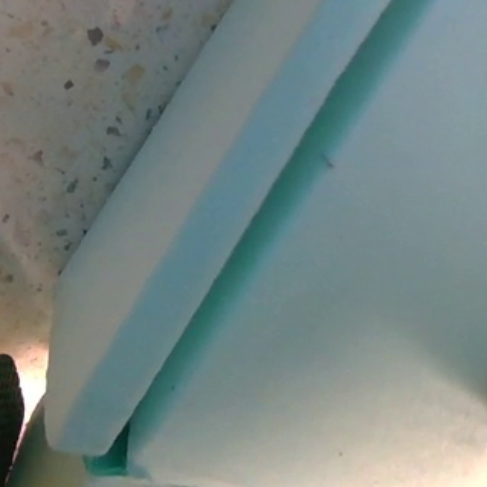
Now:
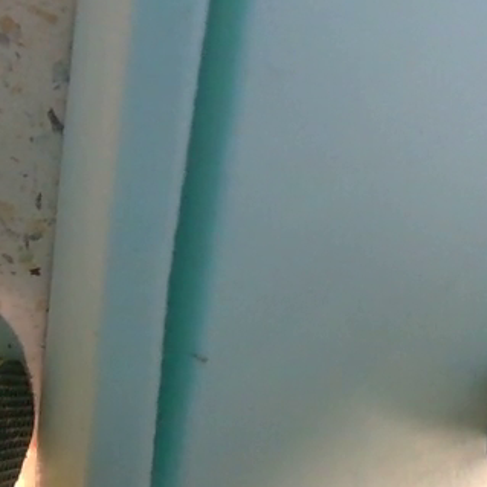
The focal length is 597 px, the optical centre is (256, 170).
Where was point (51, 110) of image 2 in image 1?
out of view
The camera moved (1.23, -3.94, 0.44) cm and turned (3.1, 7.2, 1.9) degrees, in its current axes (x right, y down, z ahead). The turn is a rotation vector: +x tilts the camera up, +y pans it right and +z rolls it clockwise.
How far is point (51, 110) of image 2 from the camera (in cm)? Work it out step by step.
In image 1: out of view, so can't triangulate
Depth by eye ≈ 8.5 cm
